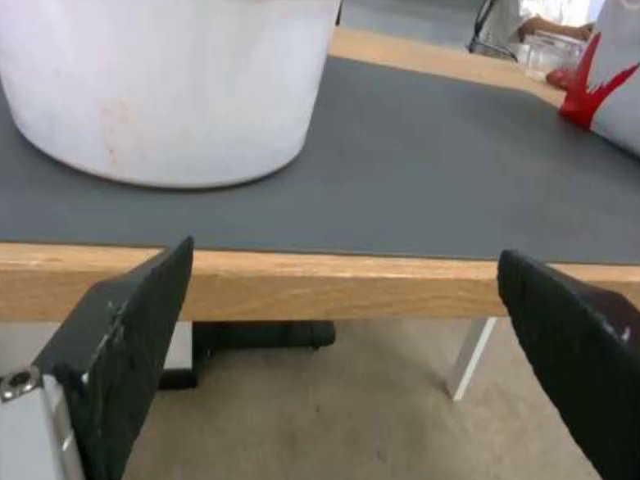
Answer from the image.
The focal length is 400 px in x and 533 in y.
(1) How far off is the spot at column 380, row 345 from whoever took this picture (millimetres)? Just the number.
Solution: 1375
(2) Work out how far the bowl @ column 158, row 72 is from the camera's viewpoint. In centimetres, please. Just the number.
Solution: 19.0
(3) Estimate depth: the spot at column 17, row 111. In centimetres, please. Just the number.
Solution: 22.5
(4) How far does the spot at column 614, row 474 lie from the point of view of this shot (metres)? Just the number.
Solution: 0.083
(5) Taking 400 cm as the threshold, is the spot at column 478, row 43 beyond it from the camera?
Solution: no
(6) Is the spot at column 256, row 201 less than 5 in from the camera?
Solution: no
